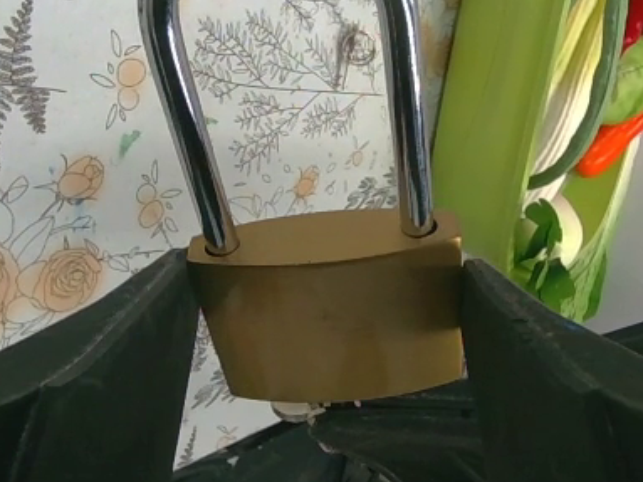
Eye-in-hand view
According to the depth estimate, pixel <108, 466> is 9.6 centimeters from the camera.
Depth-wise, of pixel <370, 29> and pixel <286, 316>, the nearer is pixel <286, 316>.
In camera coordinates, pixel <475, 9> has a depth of 41.3 centimeters.
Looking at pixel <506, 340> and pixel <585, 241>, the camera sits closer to pixel <506, 340>.
